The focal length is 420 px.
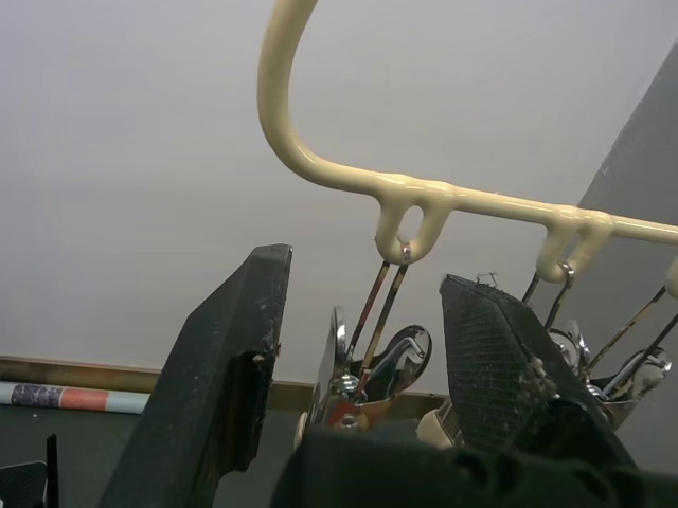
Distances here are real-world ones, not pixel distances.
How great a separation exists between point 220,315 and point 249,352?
0.011 meters

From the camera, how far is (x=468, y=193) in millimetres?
115

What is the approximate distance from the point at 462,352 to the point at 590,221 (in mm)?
72

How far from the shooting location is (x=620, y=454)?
60mm

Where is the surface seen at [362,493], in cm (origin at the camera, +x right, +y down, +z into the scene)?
(0.3, 2.7, 4.7)

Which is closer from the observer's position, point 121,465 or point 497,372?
point 121,465

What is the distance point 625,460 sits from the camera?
0.197ft

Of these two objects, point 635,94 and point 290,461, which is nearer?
point 290,461

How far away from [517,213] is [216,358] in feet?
0.331

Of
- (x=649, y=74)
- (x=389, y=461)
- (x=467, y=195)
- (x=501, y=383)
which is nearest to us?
(x=389, y=461)

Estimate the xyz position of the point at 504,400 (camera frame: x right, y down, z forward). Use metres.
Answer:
(0.029, 0.026, 0.072)

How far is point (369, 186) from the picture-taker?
130 millimetres

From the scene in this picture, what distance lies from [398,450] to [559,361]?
35 mm

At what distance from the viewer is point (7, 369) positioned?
0.832 meters

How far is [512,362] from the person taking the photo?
7.2 centimetres

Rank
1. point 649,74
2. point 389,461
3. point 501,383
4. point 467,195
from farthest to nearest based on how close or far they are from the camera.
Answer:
1. point 649,74
2. point 467,195
3. point 501,383
4. point 389,461

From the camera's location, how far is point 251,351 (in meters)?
0.065

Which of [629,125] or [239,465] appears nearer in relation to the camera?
[239,465]

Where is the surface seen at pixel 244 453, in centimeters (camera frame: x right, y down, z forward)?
(-1.6, 3.4, 7.1)

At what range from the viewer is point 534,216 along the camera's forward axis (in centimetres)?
12.8

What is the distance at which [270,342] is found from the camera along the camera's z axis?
0.220 feet

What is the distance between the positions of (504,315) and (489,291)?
0.010m
